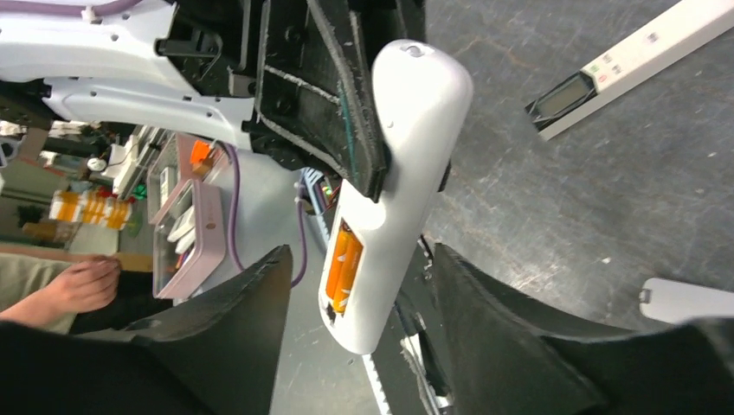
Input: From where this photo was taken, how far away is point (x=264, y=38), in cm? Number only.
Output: 15.6
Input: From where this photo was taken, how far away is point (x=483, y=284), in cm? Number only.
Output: 9.9
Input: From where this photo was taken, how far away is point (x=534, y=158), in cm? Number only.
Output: 33.5
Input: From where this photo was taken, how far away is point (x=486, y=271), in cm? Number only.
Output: 34.2
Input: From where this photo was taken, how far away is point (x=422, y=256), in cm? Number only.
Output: 39.2
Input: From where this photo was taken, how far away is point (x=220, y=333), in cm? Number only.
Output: 7.4
